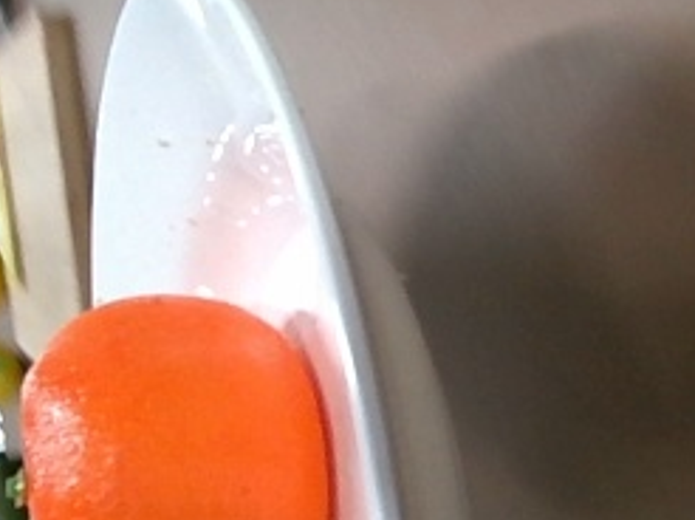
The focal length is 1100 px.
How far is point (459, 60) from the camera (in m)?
0.27
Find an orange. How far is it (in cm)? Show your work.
Location: (176, 453)
Opposite edges: (26, 471), (329, 471)
Apparent size = 329 - 26 = 303 px
Actual size: about 5.6 cm
Depth = focal length * actual size / apparent size = 1100 * 5.6 / 303 = 20.3 cm
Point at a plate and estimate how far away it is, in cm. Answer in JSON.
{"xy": [207, 185], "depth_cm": 25.0}
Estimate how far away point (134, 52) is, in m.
0.24
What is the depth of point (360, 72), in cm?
31.2
